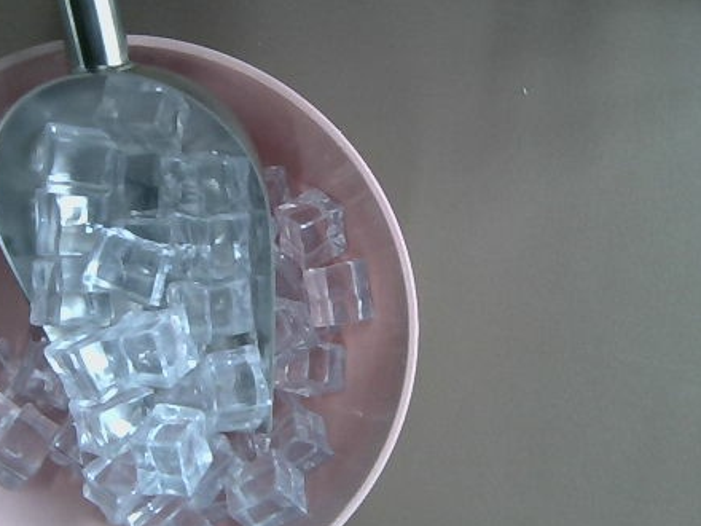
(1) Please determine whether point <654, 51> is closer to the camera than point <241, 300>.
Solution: Nope.
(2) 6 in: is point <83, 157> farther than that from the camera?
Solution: Yep.
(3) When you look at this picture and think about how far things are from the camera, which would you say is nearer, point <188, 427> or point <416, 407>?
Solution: point <188, 427>
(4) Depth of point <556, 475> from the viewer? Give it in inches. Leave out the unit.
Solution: 14.3
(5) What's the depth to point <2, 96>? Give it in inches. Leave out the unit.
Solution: 9.9
